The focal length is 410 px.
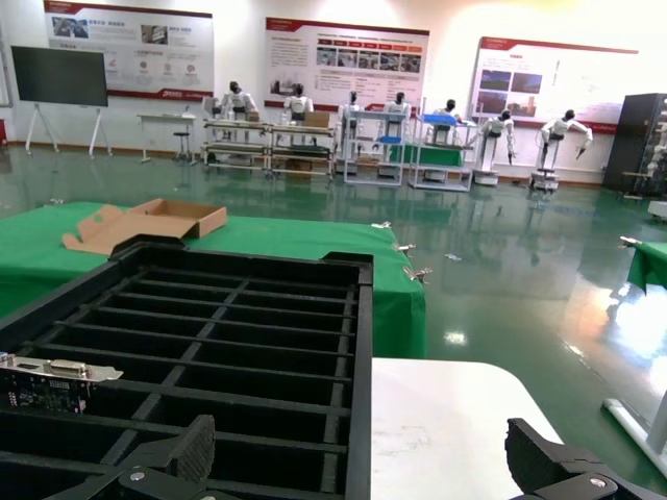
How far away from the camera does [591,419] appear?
172.7 cm

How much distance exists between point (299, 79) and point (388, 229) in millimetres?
5451

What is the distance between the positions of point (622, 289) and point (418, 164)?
311.0 centimetres

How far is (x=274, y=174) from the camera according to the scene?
6.053 metres

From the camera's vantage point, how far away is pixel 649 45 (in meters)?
5.653

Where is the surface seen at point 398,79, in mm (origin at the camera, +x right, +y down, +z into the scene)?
(934, -2573, 6046)

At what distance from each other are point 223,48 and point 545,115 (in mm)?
4895

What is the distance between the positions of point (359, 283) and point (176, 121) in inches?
256.53

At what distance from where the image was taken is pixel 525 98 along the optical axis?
5886mm

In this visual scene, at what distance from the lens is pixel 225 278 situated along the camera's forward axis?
53.5 cm

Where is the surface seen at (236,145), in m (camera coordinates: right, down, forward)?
(-1.424, -1.536, 5.828)

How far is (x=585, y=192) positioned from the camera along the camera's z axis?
21.854 ft

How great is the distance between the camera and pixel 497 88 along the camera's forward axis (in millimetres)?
5868

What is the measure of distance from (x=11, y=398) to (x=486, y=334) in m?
2.326

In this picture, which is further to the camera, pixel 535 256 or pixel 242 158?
pixel 242 158

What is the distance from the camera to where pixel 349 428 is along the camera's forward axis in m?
0.277

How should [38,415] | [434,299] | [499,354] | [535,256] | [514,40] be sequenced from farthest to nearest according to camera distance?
[514,40]
[535,256]
[434,299]
[499,354]
[38,415]

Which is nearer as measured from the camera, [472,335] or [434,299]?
[472,335]

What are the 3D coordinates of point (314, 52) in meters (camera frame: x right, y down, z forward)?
(-0.322, -2.990, 6.068)

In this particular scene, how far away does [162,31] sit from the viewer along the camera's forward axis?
237.02 inches

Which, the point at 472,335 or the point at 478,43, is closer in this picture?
the point at 472,335

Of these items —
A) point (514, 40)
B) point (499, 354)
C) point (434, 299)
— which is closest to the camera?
point (499, 354)

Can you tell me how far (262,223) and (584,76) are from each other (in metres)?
6.284
